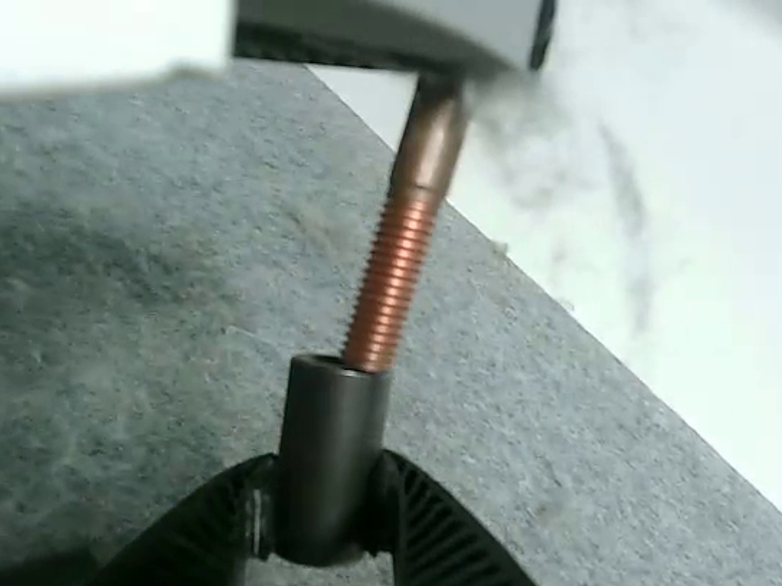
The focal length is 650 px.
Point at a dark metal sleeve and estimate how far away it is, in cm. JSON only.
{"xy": [334, 402], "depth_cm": 11.0}
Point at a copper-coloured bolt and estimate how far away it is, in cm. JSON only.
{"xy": [437, 121], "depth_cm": 11.6}
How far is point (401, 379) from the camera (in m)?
0.318
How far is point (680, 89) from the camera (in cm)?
40.2
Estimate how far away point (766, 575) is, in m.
0.359
